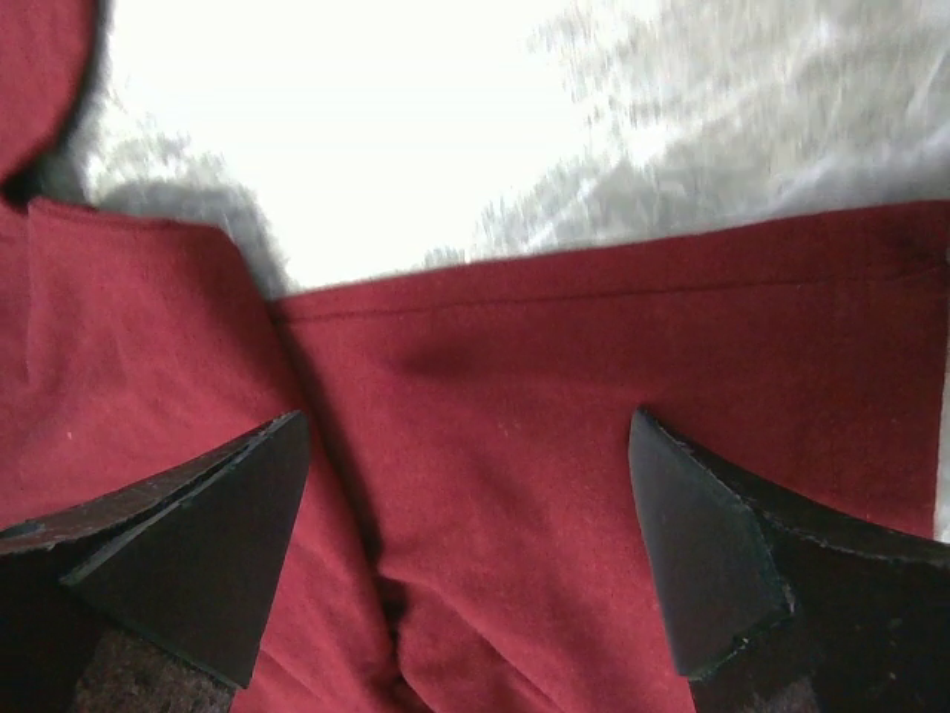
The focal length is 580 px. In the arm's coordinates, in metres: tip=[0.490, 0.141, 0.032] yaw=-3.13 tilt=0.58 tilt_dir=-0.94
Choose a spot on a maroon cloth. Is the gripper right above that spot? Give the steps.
Maroon cloth: pixel (466, 572)
Spot straight below the gripper: (479, 411)
Offset right in the picture ≈ -0.004 m
Offset up in the picture ≈ -0.055 m
Picture right, in the arm's axes = (cos(yaw), sin(yaw)) = (cos(-3.13), sin(-3.13)) = (-1.000, -0.012)
Picture up, in the arm's axes = (-sin(yaw), cos(yaw)) = (0.012, -1.000)
Move = offset right · picture right + offset up · picture up = -0.004 · (-1.000, -0.012) + (-0.055) · (0.012, -1.000) = (0.003, 0.055) m
Goal = tip + move = (0.490, 0.141) + (0.003, 0.055) = (0.493, 0.196) m
Distance to move = √(0.003² + 0.055²) = 0.055 m
Lined up (within 0.02 m)? 0.055 ≥ 0.02, so no
